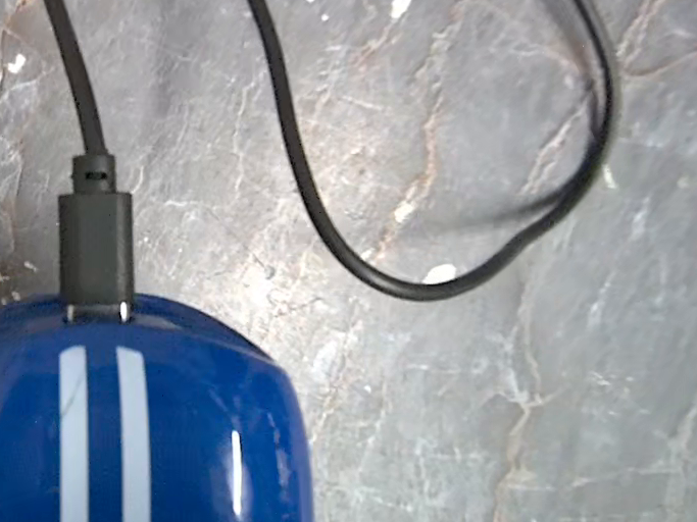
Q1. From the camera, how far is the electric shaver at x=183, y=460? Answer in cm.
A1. 7.4 cm

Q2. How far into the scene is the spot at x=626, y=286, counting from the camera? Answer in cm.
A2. 18.7 cm

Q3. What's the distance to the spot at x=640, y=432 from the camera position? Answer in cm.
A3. 19.6 cm

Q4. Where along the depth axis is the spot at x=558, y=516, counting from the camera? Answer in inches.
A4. 7.4 in

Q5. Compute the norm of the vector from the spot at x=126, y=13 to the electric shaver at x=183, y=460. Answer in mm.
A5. 81 mm

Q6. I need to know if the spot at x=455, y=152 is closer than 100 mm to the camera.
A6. nope

